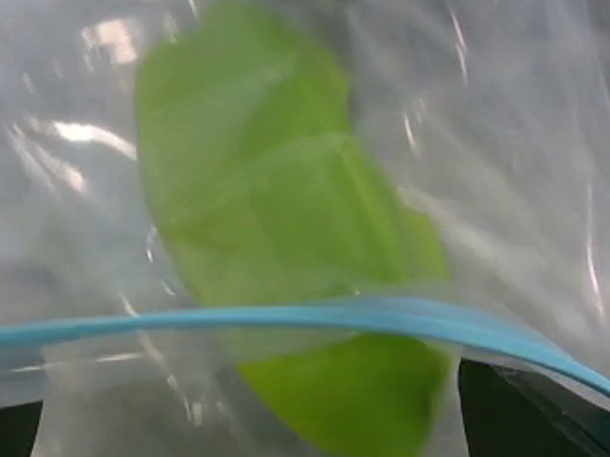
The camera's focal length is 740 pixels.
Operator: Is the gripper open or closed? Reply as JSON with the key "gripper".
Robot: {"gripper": "open"}
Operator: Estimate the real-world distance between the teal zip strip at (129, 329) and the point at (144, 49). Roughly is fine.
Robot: Approximately 71 mm
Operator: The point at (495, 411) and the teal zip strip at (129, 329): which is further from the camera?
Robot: The teal zip strip at (129, 329)
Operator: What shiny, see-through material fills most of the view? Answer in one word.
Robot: Plastic
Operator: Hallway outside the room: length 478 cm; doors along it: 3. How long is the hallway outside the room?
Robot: 478 cm
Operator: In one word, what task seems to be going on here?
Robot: Bagging
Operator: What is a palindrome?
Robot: A palindrome is a word or phrase that reads the same forwards and backwards.
